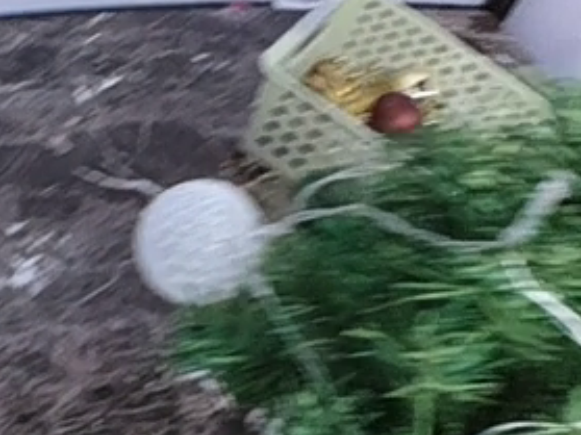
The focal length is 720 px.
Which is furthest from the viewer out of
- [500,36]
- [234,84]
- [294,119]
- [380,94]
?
[500,36]

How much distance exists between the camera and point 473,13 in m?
0.895

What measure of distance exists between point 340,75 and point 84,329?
36.0 cm

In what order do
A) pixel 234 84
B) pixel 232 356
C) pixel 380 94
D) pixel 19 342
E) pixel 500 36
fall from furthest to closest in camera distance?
pixel 500 36 → pixel 380 94 → pixel 234 84 → pixel 19 342 → pixel 232 356

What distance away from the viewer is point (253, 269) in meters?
0.264

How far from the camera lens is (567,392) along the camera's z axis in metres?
0.200

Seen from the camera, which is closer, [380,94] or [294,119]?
[294,119]

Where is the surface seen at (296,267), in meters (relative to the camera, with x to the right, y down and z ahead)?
(0.002, 0.017, 0.247)

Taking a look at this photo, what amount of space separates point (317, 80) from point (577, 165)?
0.458m

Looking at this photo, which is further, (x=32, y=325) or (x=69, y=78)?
(x=69, y=78)

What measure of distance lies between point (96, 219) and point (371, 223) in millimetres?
265

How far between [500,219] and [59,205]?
323 millimetres

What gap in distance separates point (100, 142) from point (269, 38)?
23.4 cm

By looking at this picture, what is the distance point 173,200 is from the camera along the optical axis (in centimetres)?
27.7

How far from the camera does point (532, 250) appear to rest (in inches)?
7.45

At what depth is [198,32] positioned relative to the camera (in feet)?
2.053

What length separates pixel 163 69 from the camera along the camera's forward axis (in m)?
0.572

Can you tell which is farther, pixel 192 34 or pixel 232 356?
pixel 192 34

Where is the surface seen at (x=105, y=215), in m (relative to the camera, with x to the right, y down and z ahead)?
(-0.120, -0.001, 0.453)

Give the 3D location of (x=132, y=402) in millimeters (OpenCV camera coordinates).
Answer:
(-86, 103, 379)

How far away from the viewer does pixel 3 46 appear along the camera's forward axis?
20.31 inches

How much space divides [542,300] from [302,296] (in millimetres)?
86

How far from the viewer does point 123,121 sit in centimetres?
51.6
